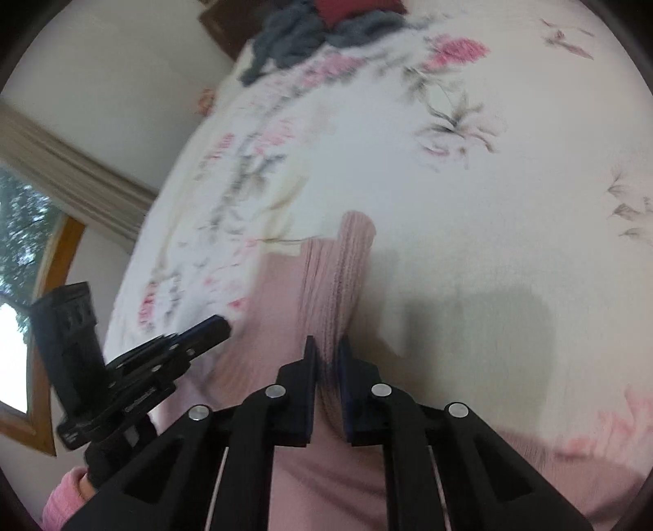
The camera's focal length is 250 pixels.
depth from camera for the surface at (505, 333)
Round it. Around 4 inches.
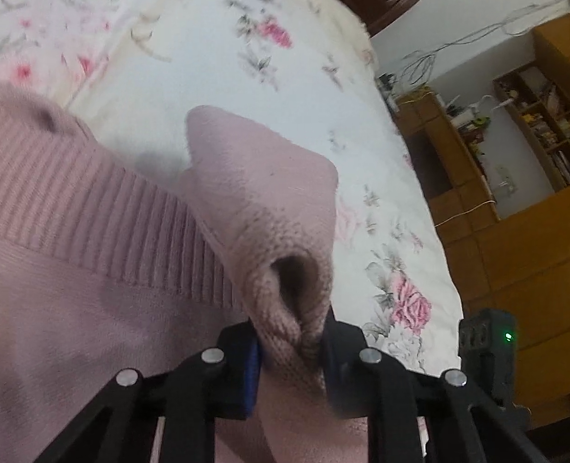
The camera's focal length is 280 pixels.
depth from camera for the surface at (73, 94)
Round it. Around 6 inches.
